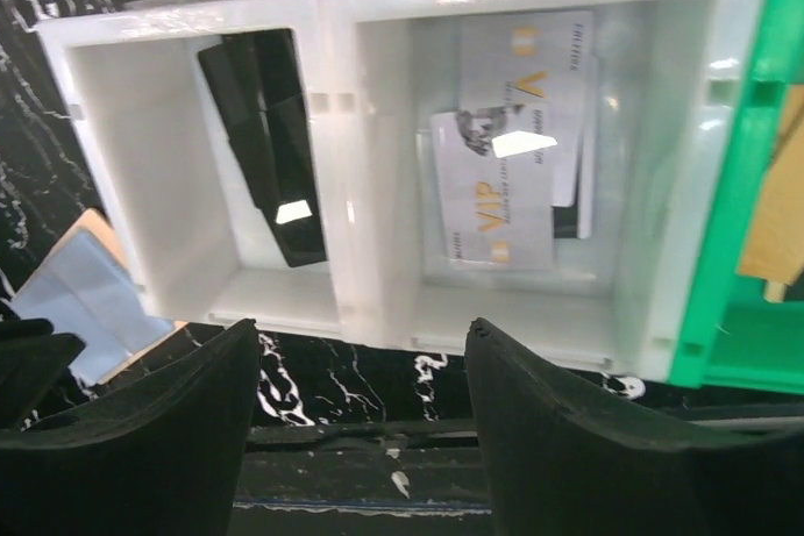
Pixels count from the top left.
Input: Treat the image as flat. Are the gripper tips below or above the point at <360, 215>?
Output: Below
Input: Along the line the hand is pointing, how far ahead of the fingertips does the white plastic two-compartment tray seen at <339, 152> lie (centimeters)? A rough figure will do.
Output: Approx. 7 cm
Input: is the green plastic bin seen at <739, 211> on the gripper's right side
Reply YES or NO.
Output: YES
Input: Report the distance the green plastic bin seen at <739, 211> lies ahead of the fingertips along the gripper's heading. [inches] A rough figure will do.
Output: Approx. 1 in
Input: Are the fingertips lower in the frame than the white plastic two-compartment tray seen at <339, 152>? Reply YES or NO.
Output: YES
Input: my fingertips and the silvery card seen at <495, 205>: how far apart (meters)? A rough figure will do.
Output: Approx. 0.13 m
